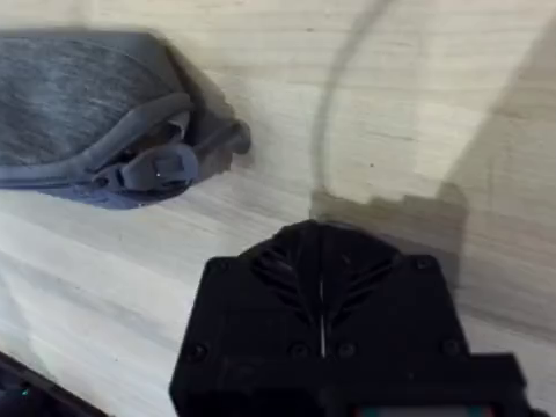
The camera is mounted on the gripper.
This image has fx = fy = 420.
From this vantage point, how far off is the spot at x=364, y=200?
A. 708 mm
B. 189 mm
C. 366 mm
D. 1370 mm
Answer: B.
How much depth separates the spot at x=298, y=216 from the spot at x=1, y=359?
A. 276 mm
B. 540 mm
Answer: A.
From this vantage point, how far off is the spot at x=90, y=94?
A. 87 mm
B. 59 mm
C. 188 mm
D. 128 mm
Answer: C.
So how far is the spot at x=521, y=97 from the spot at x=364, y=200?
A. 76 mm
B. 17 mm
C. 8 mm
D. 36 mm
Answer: A.
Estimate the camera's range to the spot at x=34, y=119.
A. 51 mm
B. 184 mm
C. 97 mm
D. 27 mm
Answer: B.
